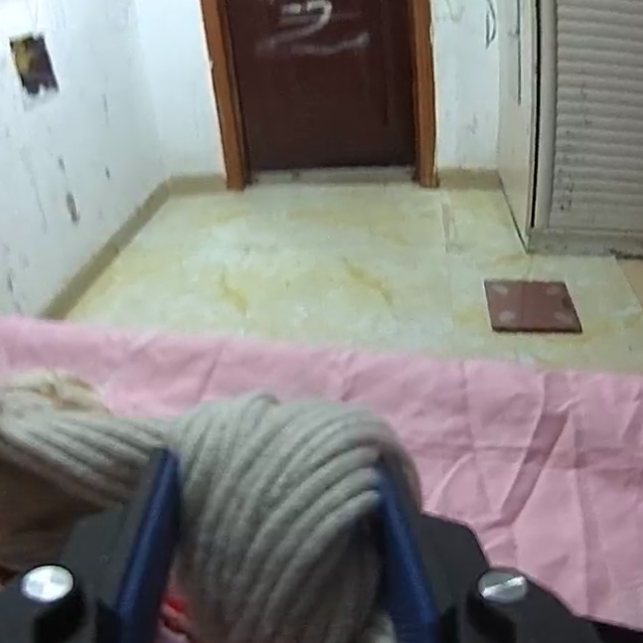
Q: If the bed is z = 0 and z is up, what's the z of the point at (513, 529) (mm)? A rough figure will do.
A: 0 mm
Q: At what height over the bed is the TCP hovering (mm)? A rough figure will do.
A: 78 mm
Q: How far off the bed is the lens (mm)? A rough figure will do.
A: 181 mm
